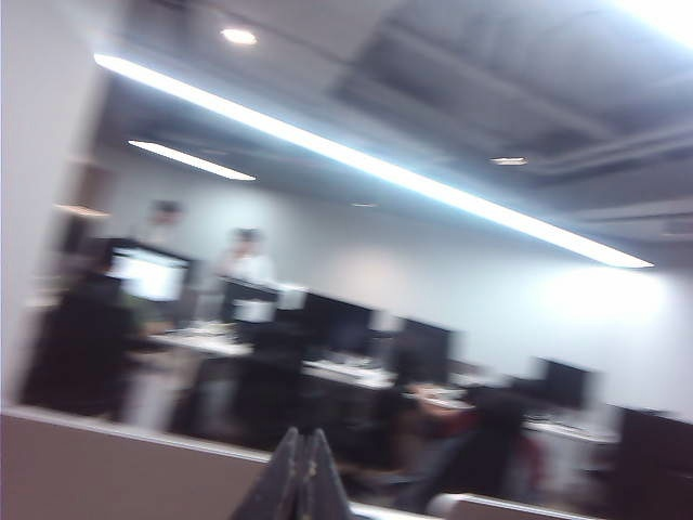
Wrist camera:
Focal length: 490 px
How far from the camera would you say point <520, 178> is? approx. 385 cm
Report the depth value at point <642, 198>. approx. 357 cm
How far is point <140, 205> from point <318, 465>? approx. 417 cm
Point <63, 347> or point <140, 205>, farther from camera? point <140, 205>
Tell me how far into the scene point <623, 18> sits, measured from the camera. approx. 218 cm
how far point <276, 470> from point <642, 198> approx. 410 cm
